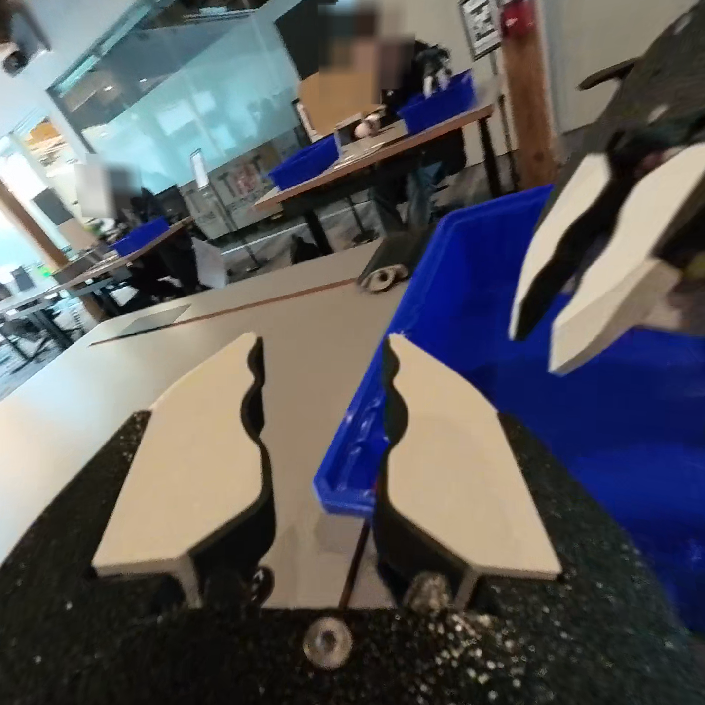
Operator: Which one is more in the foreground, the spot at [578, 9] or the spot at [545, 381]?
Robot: spot at [545, 381]
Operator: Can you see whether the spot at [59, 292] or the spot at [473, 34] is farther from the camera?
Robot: spot at [59, 292]
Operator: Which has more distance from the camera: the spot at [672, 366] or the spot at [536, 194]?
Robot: spot at [536, 194]
